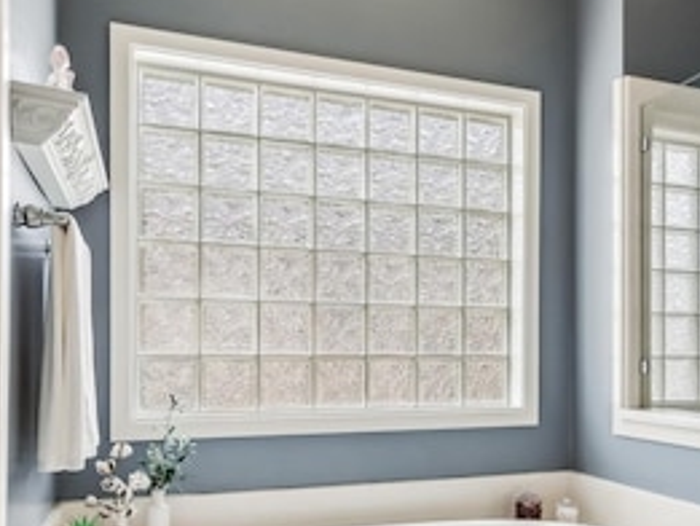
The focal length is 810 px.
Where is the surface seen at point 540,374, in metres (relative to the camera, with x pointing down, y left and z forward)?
(0.44, -0.75, 3.10)

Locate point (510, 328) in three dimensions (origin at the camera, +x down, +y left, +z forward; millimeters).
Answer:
(261, -642, 3150)

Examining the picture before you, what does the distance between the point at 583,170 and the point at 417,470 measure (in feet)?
4.39

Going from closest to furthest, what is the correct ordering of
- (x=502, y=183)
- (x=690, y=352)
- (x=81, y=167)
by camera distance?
(x=81, y=167)
(x=690, y=352)
(x=502, y=183)

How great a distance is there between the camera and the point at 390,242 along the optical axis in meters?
3.09

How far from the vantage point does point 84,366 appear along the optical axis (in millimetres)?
2104

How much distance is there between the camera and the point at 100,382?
9.07 ft

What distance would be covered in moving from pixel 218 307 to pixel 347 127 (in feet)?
2.64

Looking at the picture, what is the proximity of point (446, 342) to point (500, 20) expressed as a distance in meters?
1.27

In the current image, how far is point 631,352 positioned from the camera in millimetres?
2787

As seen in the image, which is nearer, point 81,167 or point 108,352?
point 81,167

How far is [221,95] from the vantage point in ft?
9.98

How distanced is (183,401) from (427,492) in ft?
2.98

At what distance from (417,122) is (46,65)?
1245mm

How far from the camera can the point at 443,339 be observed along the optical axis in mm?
3097

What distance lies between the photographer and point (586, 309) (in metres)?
3.07

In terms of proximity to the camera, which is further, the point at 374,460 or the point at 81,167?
the point at 374,460

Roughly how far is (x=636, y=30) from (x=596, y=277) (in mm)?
909

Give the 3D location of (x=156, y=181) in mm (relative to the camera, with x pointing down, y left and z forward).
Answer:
(-257, 615, 2953)

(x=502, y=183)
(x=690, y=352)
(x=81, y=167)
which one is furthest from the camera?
(x=502, y=183)

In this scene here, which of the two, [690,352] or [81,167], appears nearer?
[81,167]

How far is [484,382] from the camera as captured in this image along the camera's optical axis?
10.2 feet

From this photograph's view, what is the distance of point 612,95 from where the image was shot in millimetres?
2916
